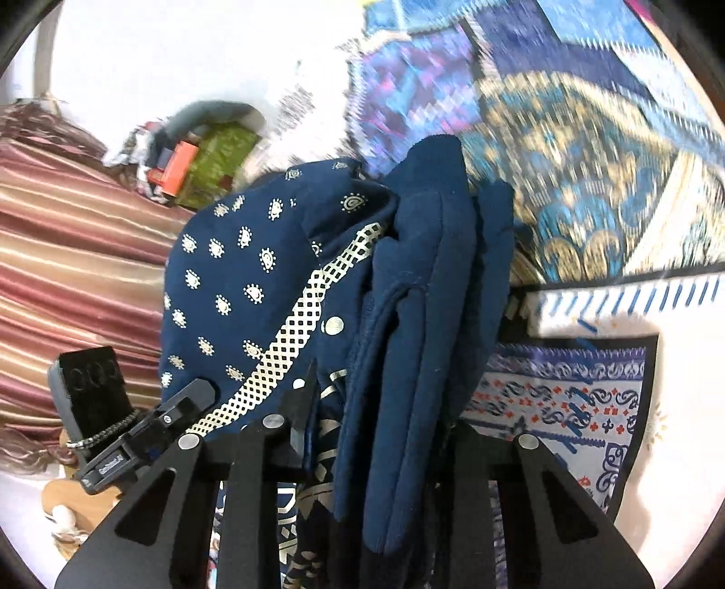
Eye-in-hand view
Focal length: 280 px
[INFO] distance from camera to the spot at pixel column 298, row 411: 8.6 cm
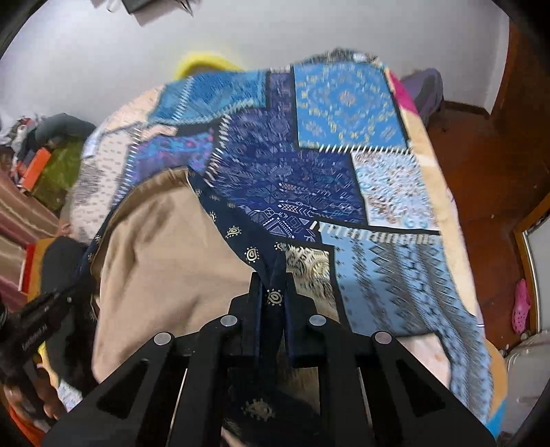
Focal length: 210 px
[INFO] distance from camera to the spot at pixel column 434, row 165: 30.0 cm
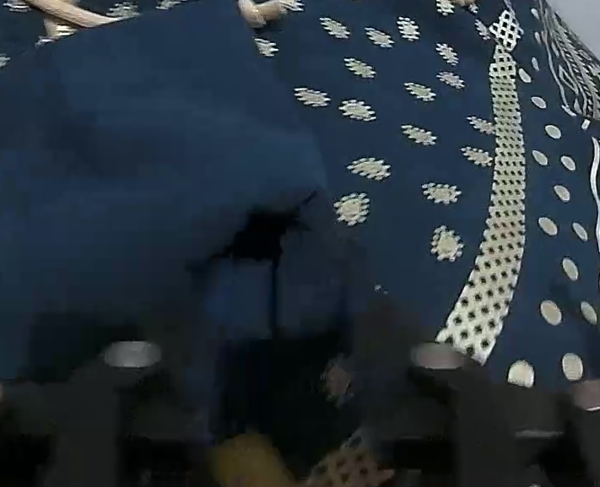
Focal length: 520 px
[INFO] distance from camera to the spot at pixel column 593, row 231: 17.6 cm
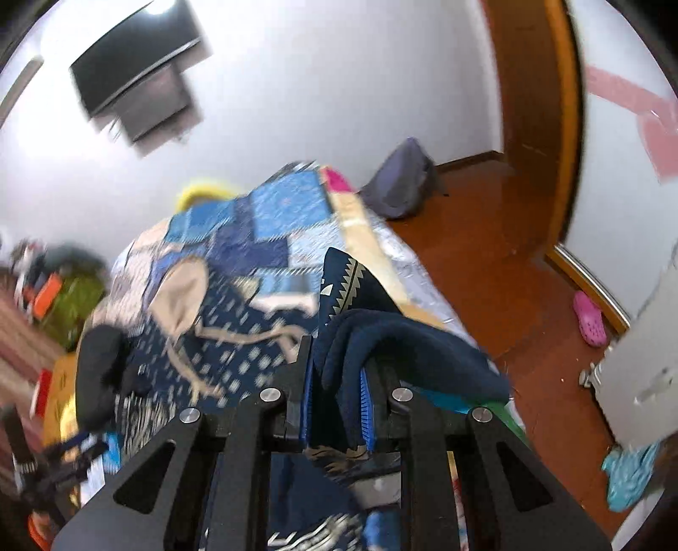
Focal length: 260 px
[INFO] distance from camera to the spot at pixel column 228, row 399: 25.8 cm
